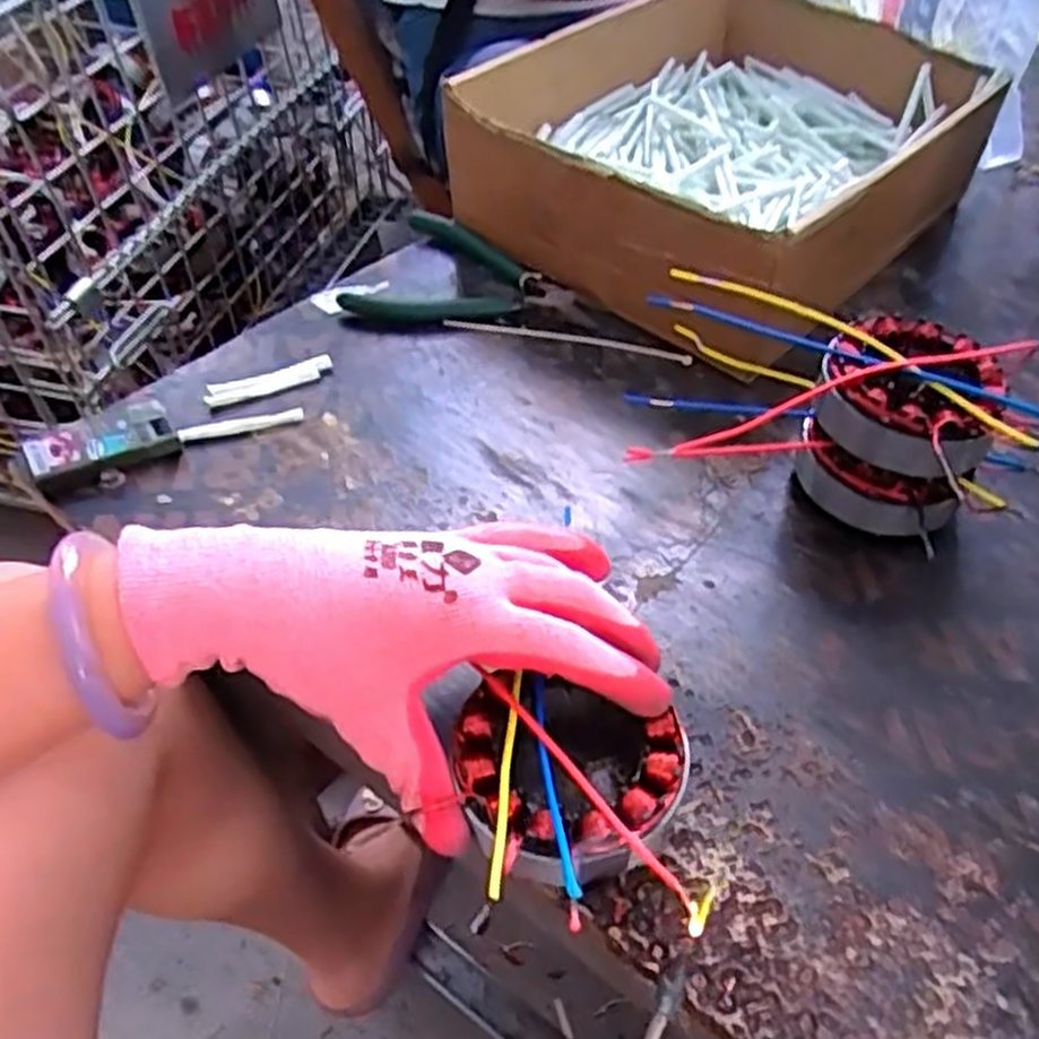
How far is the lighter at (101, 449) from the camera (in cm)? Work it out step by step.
Edges: (25, 472), (170, 422)
Real size ≈ 7.6 cm
Size in pixels = sqrt((170 - 25)^2 + (472 - 422)^2) = 153 px
Focal length ≈ 900 px
Distance = focal length * real size / size in pixels = 900 * 7.6 / 153 = 44.7 cm
